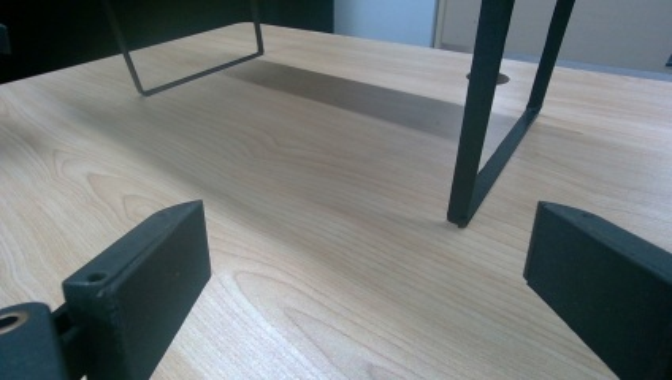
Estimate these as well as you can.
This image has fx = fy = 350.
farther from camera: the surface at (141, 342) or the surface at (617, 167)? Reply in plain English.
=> The surface at (617, 167), by depth.
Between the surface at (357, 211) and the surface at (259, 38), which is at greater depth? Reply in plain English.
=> The surface at (259, 38), by depth.
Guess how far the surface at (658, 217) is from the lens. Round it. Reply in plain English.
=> Maybe 21 cm.
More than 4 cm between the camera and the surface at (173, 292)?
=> Yes
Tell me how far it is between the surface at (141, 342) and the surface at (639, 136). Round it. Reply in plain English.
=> Estimated: 38 cm.
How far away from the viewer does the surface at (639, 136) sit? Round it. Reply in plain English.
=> The camera is 29 cm from the surface at (639, 136).
